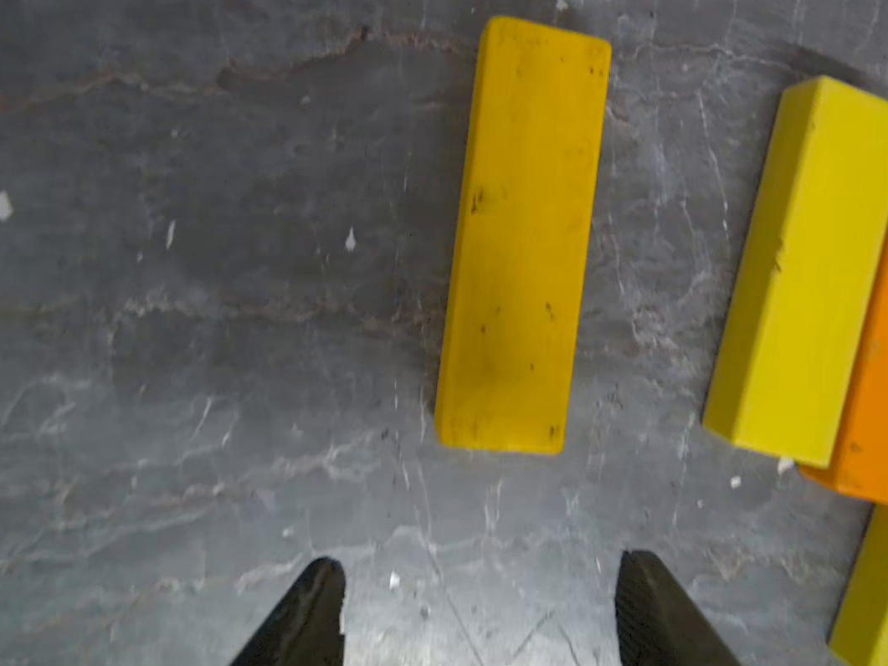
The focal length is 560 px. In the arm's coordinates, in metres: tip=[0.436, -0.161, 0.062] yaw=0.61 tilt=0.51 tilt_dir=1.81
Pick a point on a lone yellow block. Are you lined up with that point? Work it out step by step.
Lone yellow block: at (519, 235)
Going straight down, the gripper lands at: (445, 497)
Offset right in the picture ≈ 0.015 m
Offset up in the picture ≈ 0.060 m
Picture right, in the arm's axes = (cos(yaw), sin(yaw)) = (cos(0.61), sin(0.61)) = (0.820, 0.573)
Picture up, in the arm's axes = (-sin(yaw), cos(yaw)) = (-0.573, 0.820)
Move = offset right × picture right + offset up × picture up = 0.015 × (0.820, 0.573) + 0.060 × (-0.573, 0.820) = (-0.022, 0.058) m
New position = tip + move = (0.436, -0.161) + (-0.022, 0.058) = (0.414, -0.103) m
Length of the move = √((-0.022)² + 0.058²) = 0.062 m
Lined up (within 0.02 m)? 0.062 ≥ 0.02, so no
